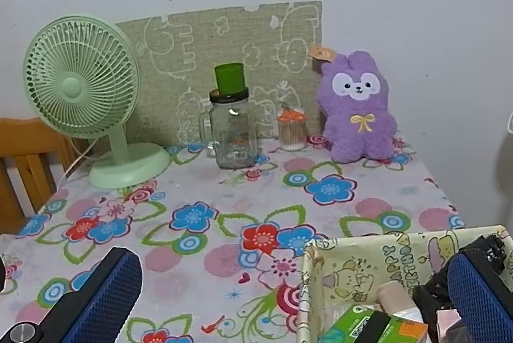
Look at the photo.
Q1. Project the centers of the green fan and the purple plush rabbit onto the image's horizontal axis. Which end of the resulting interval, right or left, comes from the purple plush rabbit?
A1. right

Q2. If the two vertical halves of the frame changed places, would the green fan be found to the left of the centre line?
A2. no

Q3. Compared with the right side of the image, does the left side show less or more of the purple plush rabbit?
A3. less

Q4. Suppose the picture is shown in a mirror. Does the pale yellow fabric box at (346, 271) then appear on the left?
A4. yes

